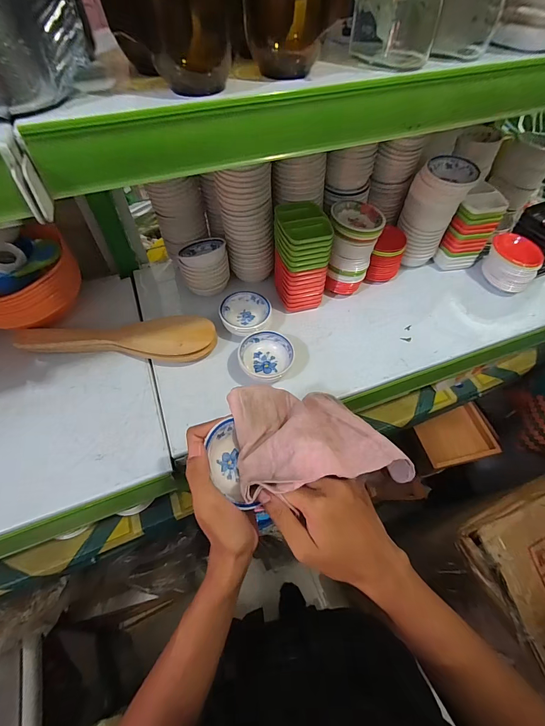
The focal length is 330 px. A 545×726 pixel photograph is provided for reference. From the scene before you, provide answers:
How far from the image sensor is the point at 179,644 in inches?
11.42

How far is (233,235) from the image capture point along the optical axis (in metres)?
0.557

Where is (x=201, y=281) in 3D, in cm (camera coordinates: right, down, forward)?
(-12.8, -14.8, 59.1)

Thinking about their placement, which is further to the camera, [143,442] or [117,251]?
[117,251]

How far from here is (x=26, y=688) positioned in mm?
574

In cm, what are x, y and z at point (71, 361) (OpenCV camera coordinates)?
(-33.7, -0.3, 55.0)

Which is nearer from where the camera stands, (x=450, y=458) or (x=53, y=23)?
(x=53, y=23)

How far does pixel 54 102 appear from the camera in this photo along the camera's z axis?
0.787 ft

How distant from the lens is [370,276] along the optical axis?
0.647 metres

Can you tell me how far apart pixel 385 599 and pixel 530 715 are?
0.562ft

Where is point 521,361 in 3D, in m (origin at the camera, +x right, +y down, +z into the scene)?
(0.541, -0.003, 0.710)

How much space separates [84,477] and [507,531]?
25.03 inches

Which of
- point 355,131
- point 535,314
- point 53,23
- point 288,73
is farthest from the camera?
point 535,314

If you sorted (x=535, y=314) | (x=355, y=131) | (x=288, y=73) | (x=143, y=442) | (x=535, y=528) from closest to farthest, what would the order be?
(x=288, y=73)
(x=355, y=131)
(x=143, y=442)
(x=535, y=528)
(x=535, y=314)

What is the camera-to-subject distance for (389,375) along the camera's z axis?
1.744 feet

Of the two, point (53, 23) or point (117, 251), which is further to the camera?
point (117, 251)

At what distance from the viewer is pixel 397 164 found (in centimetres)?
56.8

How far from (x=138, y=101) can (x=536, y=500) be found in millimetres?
779

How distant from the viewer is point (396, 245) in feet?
2.011

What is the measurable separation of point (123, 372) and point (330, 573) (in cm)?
42.4

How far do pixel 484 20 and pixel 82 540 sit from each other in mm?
783

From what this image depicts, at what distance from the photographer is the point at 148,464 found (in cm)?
44.7

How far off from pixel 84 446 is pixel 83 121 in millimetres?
392
